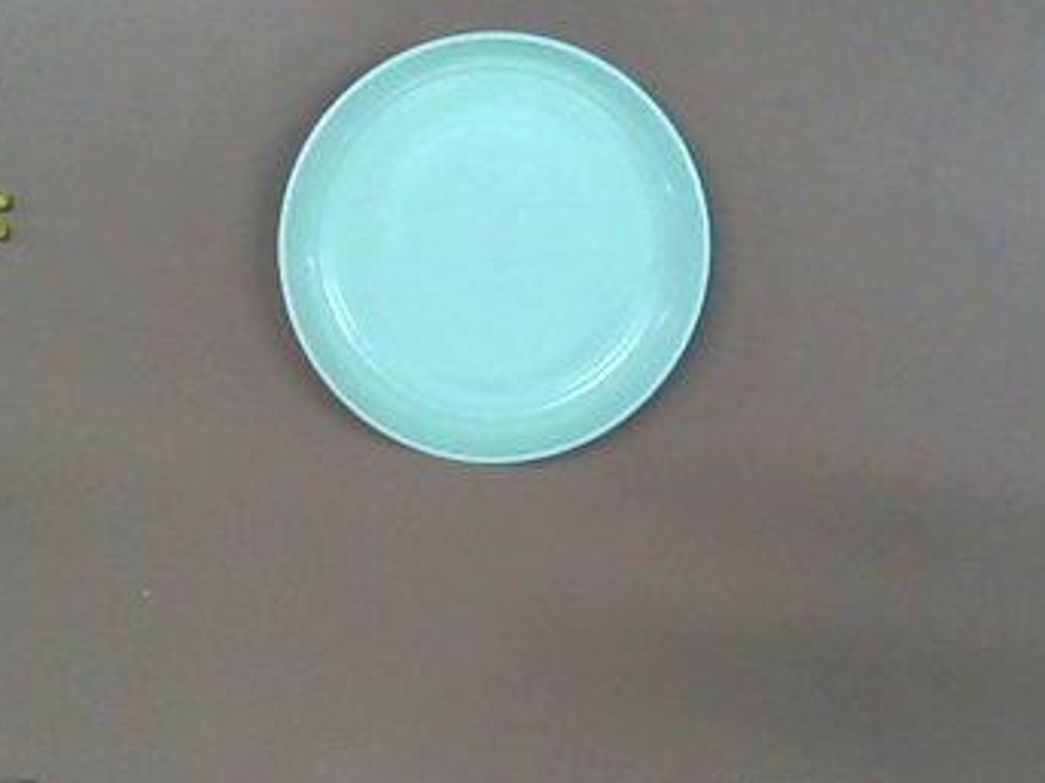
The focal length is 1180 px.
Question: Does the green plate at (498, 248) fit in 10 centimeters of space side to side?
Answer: No.

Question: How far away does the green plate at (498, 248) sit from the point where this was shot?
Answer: 56.5 centimeters or so.

